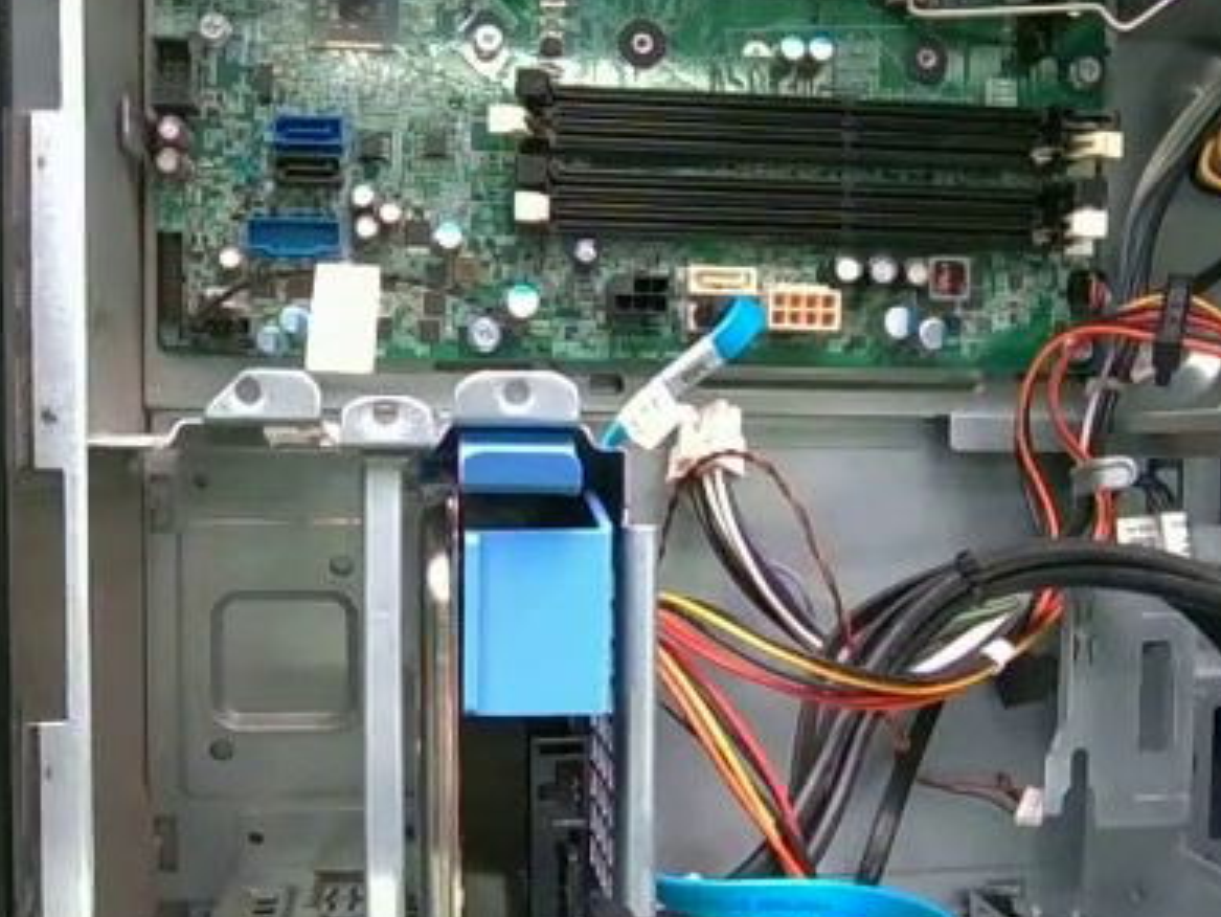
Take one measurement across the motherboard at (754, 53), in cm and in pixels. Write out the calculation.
True span ≈ 24.1 cm
Edge pixels: (152, 53), (1103, 53)
Apparent span = 1103 - 152 = 951 px
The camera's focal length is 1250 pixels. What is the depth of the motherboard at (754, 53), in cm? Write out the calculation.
Distance = focal length * true span / apparent span = 1250 * 24.1 / 951 = 31.7 cm
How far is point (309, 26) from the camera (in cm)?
30.0
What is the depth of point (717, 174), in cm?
31.0
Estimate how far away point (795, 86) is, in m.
0.315
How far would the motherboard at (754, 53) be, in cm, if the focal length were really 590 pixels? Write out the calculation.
Distance = focal length * true span / apparent span = 590 * 24.1 / 951 = 15.0 cm
